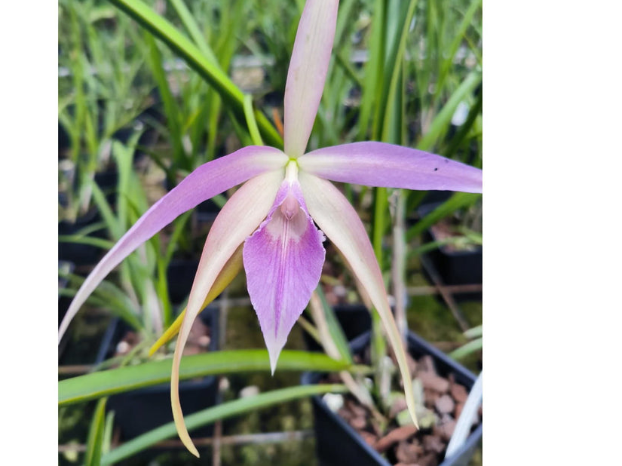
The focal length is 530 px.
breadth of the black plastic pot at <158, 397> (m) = 0.085
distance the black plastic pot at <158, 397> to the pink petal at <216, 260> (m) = 0.178
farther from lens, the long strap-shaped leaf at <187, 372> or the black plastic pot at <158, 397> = black plastic pot
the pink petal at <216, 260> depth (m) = 0.174
